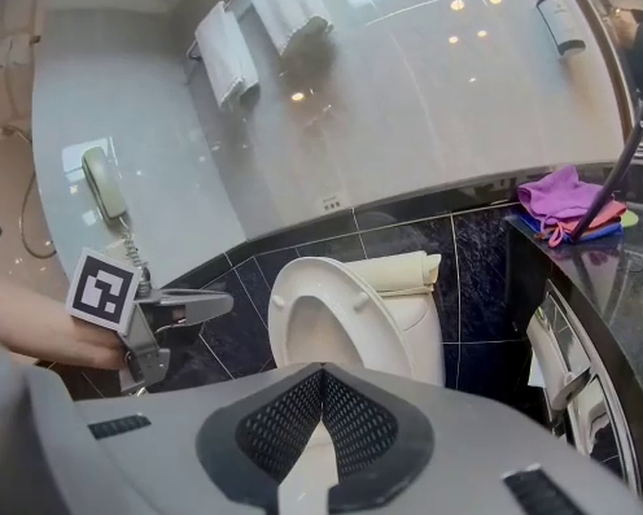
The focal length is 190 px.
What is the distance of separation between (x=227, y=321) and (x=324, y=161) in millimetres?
606

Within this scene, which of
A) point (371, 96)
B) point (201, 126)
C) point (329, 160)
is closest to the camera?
point (371, 96)

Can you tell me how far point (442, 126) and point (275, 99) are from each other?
429mm

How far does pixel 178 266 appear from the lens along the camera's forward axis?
0.527 metres

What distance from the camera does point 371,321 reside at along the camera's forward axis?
0.331 metres

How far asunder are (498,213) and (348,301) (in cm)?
38.2

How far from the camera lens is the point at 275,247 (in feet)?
2.273

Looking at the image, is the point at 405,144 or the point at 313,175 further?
the point at 313,175

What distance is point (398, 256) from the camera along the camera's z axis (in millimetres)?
452

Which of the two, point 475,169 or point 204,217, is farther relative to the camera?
point 204,217

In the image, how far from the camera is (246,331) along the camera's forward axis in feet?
2.286

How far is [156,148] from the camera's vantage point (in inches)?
18.96

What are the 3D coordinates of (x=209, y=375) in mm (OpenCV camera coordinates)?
(-376, 391, 539)

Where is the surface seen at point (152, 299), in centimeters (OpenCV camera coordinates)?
(-18.5, 4.4, 17.2)

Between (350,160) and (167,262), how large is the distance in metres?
0.591

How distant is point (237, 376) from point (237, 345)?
11.9cm

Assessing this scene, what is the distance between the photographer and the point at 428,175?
381mm

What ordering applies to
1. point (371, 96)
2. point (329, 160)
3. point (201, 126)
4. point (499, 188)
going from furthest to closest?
1. point (201, 126)
2. point (329, 160)
3. point (371, 96)
4. point (499, 188)

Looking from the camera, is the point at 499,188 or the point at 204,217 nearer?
the point at 499,188

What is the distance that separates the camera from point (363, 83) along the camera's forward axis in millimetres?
350

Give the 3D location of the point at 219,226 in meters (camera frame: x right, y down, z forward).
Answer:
(-0.371, -0.115, 0.665)

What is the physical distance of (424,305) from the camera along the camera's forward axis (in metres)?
0.400

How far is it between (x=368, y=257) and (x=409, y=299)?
17.1cm
